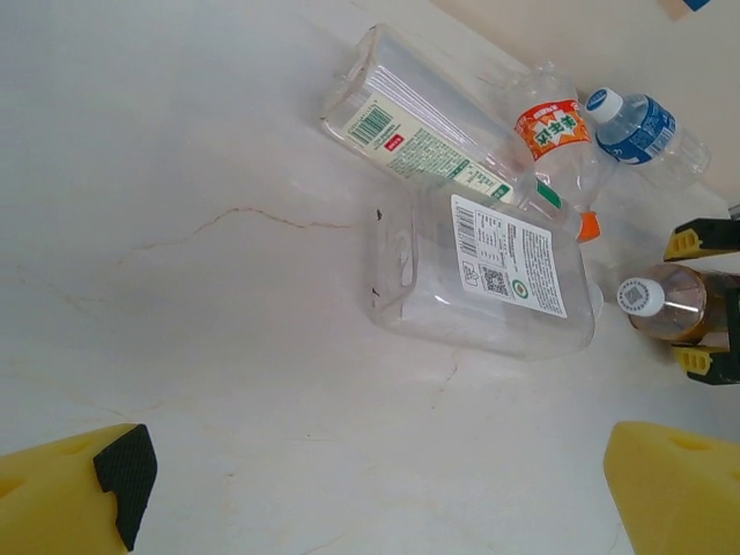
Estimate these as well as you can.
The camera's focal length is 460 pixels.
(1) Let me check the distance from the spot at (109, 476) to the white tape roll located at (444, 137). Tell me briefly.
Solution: I can't tell, because I don't see any white tape roll.
